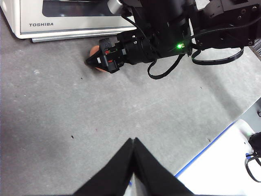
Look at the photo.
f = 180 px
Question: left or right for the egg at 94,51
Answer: Left

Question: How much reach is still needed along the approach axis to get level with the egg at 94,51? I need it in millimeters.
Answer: Roughly 290 mm

